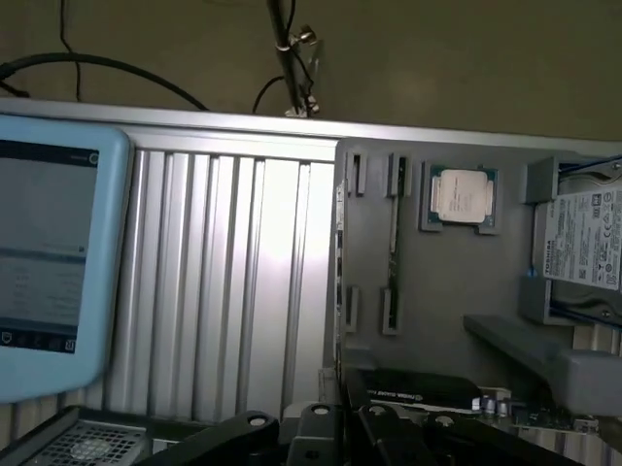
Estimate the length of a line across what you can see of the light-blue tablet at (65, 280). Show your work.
Actual span ≈ 21.2 cm
Edge pixels: (65, 122), (65, 389)
Span in the image = 389 - 122 = 267 px
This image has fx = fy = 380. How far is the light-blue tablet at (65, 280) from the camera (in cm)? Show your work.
Distance from the camera = focal length × actual span / span in the image = 380 × 21.2 / 267 = 30.2 cm
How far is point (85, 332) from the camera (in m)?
0.30
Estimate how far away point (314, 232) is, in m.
0.33
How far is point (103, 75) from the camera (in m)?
1.20
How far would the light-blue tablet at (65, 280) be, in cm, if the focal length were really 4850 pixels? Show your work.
Distance from the camera = focal length × actual span / span in the image = 4850 × 21.2 / 267 = 385.1 cm
